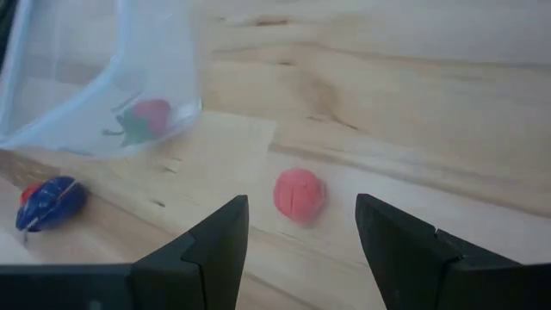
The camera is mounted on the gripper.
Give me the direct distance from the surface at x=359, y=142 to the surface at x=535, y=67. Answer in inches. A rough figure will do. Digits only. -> 4
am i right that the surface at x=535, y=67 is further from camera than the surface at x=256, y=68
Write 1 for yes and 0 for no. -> 0
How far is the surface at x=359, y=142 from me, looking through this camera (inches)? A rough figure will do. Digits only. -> 7
